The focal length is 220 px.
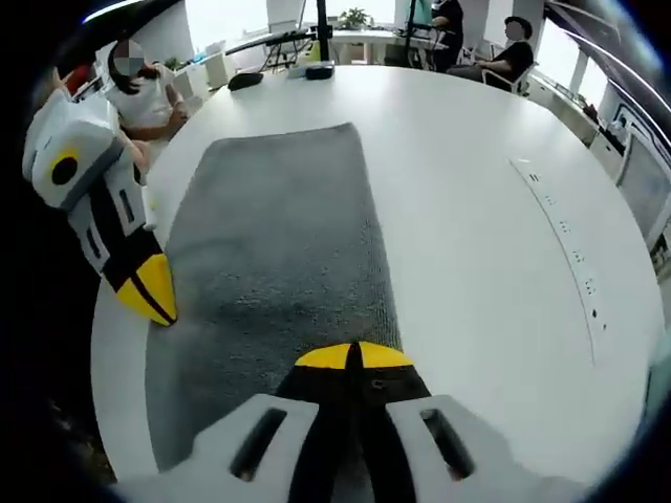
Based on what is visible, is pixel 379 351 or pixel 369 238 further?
pixel 369 238

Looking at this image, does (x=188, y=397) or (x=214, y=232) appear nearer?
(x=188, y=397)

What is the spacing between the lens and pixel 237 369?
10.8cm

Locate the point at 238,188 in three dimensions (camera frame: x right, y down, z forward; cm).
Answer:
(-10.6, -5.4, 19.1)

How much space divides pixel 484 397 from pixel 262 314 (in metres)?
0.159

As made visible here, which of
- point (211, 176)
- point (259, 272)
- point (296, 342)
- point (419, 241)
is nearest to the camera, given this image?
point (296, 342)

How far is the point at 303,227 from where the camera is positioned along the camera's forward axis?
0.164 m

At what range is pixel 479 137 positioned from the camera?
26.0 cm

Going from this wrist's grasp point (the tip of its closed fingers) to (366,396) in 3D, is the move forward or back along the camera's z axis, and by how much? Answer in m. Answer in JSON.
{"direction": "back", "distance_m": 0.065}

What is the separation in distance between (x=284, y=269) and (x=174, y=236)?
4.85 inches

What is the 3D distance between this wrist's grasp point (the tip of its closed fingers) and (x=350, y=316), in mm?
15

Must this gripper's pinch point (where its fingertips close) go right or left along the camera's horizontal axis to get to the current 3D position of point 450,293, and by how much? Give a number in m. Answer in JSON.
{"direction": "right", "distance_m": 0.061}

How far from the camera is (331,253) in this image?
0.152 metres

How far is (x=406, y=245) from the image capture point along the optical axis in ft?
0.538

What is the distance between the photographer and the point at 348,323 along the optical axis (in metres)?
0.126

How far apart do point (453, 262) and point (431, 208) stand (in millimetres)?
54

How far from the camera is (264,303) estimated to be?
0.132m

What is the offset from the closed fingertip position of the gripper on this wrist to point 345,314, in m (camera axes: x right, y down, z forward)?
(-0.013, -0.013, 0.001)

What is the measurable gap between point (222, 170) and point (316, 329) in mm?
198

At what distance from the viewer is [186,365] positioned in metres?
0.105

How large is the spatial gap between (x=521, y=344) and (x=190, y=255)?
0.894ft

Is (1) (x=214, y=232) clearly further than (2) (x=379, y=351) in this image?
Yes

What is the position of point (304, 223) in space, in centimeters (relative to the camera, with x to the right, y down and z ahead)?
(-3.3, -1.6, 16.7)

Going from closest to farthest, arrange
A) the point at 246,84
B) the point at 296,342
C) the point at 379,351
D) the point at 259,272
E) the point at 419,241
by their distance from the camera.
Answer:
the point at 379,351 → the point at 296,342 → the point at 259,272 → the point at 419,241 → the point at 246,84

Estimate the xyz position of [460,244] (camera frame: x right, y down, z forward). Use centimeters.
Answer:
(9.1, 0.0, 16.4)

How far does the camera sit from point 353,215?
170 mm

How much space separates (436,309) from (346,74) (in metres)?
0.515
